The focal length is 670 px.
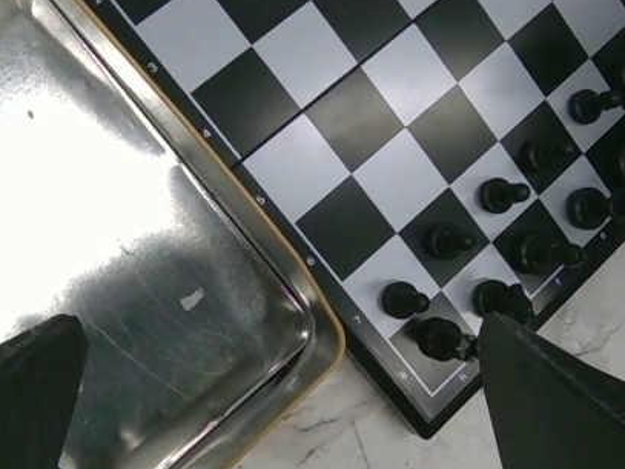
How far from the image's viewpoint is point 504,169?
29.4cm

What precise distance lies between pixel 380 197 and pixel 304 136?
4.0 cm

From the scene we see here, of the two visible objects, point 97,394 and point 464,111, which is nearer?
point 97,394

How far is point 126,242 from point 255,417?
85 mm

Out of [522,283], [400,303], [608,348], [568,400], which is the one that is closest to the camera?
[568,400]

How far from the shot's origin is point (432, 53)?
28.5 cm

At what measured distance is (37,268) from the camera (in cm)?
25.3

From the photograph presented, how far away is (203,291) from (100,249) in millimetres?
43

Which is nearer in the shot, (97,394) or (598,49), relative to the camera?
(97,394)

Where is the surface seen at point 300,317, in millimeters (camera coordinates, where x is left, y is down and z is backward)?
(5, 35, -281)

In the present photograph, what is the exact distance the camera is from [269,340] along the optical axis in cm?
27.8

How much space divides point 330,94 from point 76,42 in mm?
101

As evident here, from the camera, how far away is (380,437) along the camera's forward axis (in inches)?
11.60

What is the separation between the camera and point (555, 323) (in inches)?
12.64

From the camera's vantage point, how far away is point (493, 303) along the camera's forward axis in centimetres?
28.6

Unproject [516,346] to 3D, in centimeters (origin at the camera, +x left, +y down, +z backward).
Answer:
(-3.8, 2.1, -12.4)

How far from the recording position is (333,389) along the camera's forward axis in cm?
28.9

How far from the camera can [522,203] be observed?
0.296 meters

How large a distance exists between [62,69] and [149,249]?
77mm

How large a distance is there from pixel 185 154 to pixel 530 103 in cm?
15.4

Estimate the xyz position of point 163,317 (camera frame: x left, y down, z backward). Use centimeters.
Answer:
(6.0, 3.3, -26.6)

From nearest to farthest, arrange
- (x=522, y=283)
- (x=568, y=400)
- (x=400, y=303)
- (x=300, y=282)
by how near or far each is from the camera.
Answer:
(x=568, y=400) < (x=300, y=282) < (x=400, y=303) < (x=522, y=283)

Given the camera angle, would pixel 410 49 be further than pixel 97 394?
Yes
